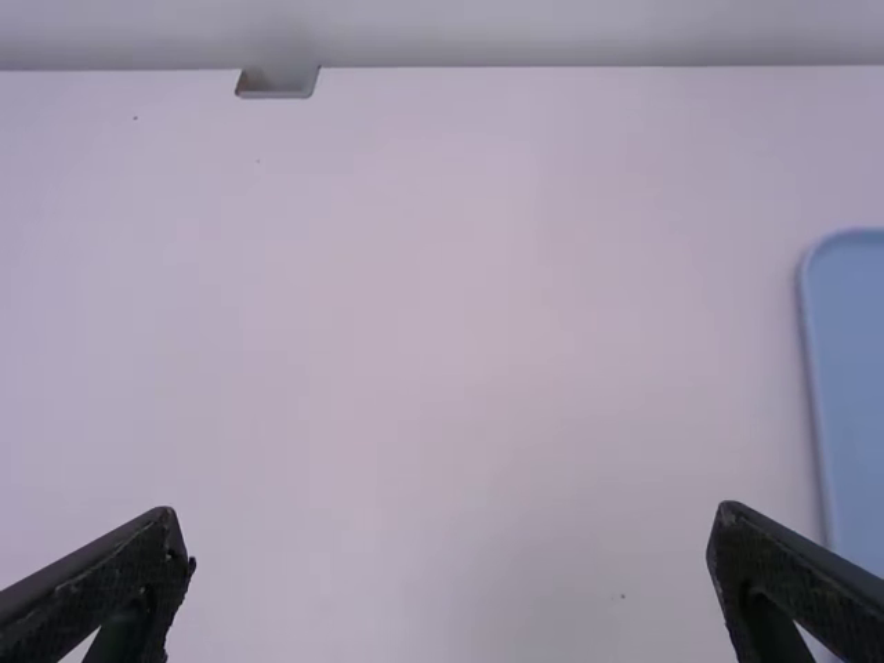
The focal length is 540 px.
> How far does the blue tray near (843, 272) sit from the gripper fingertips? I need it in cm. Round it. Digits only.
32
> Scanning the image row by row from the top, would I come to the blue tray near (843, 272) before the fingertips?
yes
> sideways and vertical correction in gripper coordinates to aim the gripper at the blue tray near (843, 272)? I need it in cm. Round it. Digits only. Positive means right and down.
22, 3
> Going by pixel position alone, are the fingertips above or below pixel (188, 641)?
above
